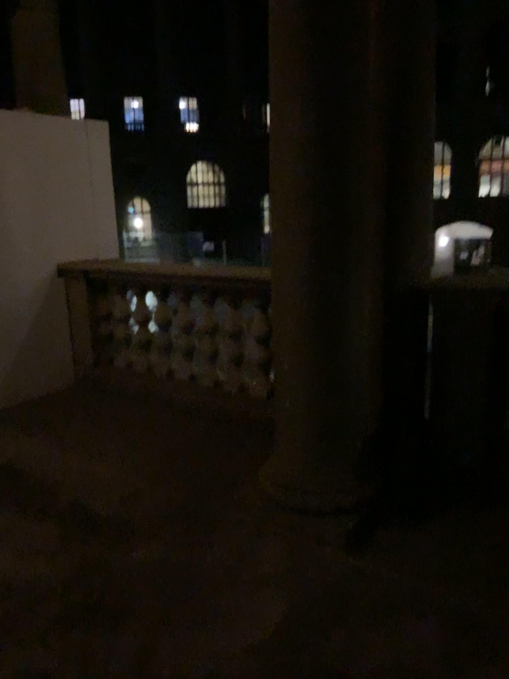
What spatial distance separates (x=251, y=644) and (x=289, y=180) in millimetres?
1637

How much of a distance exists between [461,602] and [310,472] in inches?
29.3

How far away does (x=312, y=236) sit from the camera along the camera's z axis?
88.0 inches

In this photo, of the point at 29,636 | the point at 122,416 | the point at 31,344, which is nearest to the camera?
the point at 29,636

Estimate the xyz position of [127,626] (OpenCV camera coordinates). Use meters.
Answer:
(-0.42, 0.98, 1.90)

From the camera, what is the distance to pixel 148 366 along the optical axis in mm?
4223

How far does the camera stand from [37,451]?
338 centimetres

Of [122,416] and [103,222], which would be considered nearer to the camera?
[122,416]

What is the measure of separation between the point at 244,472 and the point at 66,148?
9.40 ft

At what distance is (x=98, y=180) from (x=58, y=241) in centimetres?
61

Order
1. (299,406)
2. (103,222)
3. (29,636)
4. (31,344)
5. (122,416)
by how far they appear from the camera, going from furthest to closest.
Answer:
1. (103,222)
2. (31,344)
3. (122,416)
4. (299,406)
5. (29,636)

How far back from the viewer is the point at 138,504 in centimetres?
272

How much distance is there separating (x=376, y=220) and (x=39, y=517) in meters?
2.09

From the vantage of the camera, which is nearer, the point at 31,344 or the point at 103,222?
the point at 31,344

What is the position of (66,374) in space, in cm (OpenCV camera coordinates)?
(-151, 34, 459)

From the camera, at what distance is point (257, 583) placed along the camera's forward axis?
83.3 inches

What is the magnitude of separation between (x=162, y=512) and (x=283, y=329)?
1.05 metres

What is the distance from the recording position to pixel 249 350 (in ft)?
11.7

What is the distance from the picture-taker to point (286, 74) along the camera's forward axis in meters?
2.15

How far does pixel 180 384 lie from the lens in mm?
3969

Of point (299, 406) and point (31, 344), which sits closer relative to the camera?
point (299, 406)

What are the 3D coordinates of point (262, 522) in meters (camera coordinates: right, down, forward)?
(0.04, 0.83, 2.47)

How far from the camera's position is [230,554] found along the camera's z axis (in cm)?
231
